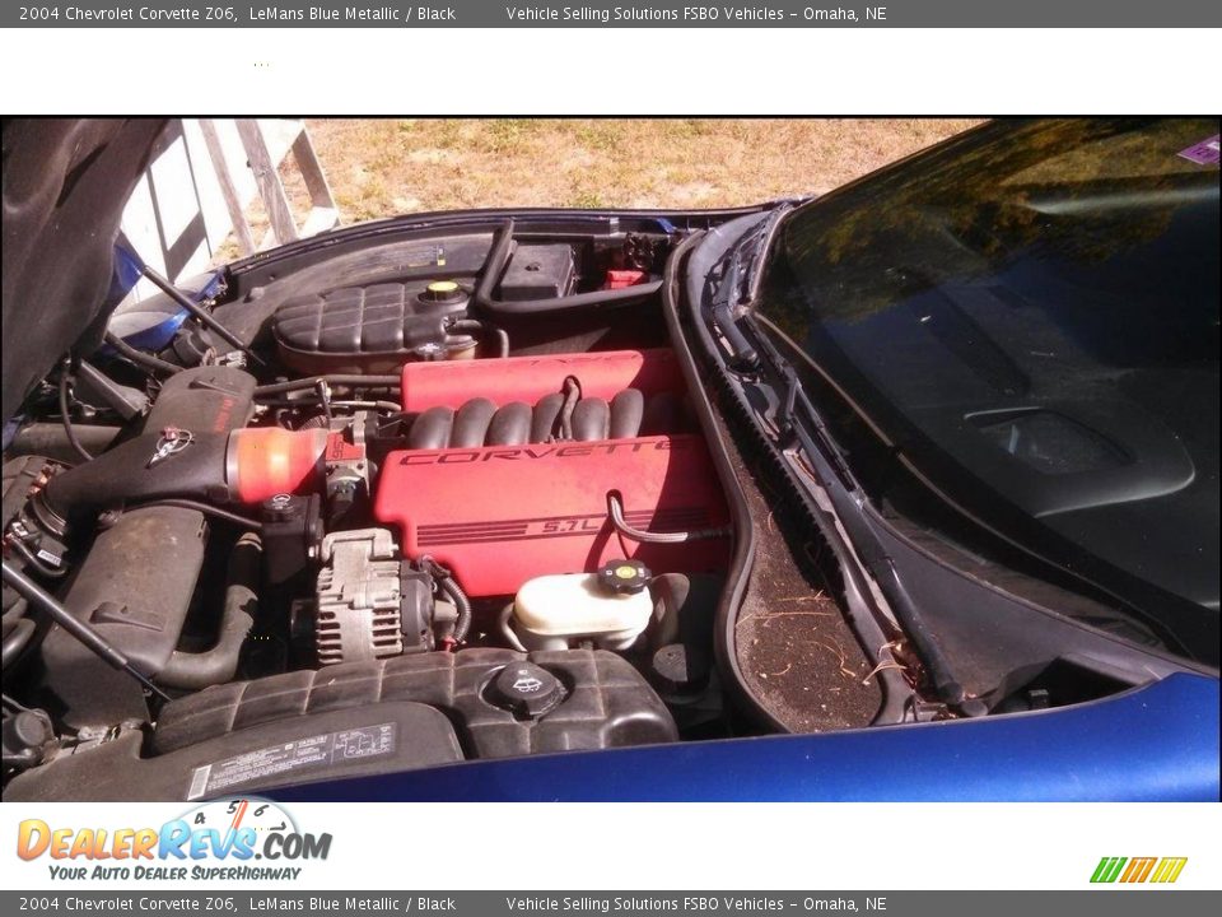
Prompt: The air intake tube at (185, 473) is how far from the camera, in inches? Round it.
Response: Around 61 in.

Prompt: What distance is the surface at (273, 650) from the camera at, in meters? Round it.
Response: Its depth is about 1.53 m.

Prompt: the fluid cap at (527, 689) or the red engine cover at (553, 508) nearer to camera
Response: The fluid cap is closest.

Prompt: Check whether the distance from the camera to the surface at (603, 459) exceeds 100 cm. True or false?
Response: True

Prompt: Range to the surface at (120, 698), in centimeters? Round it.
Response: I'd say 137 cm.

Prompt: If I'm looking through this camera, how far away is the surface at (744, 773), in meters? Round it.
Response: The surface at (744, 773) sits about 1.08 m away.

